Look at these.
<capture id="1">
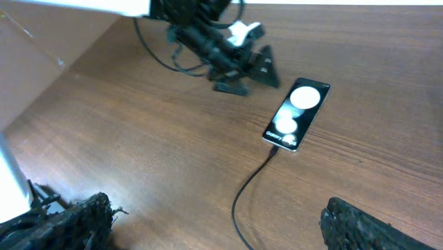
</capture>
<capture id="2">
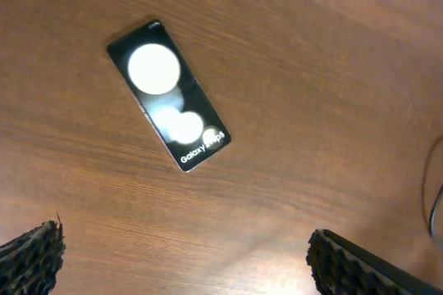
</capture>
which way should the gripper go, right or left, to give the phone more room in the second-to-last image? Left.
